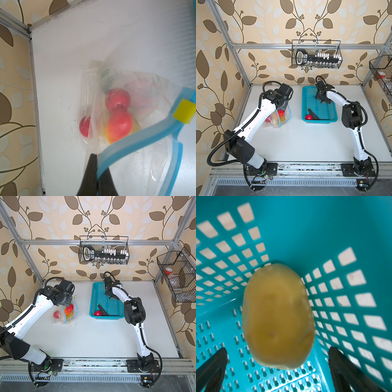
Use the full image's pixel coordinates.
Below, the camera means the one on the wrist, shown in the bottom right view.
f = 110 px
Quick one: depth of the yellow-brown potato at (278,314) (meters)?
From the viewpoint of this photo, the yellow-brown potato at (278,314) is 0.085 m away.

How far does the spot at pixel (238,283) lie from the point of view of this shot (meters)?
In camera coordinates, the spot at pixel (238,283) has a depth of 0.107 m.

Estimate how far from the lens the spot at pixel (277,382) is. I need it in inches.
From where the picture was taken, the spot at pixel (277,382) is about 5.3 in away.

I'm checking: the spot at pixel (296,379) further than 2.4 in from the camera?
yep

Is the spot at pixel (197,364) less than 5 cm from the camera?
nope

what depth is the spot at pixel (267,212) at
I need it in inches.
The spot at pixel (267,212) is at a depth of 2.2 in.

